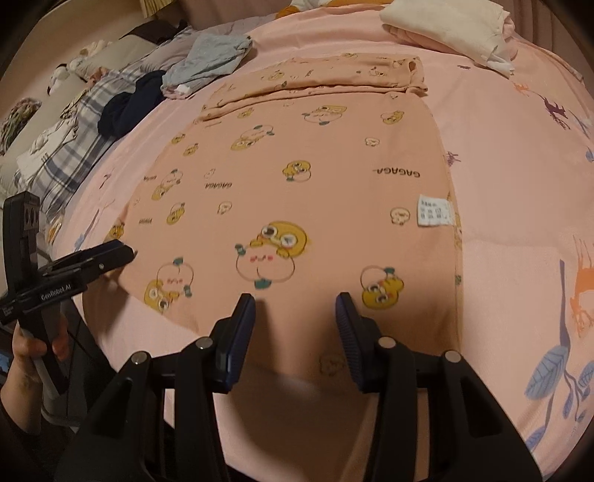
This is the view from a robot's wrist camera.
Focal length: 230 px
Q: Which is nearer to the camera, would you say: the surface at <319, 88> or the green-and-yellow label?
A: Green-and-yellow label not found
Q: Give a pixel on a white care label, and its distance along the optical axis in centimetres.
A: <433, 211>, 12.3 cm
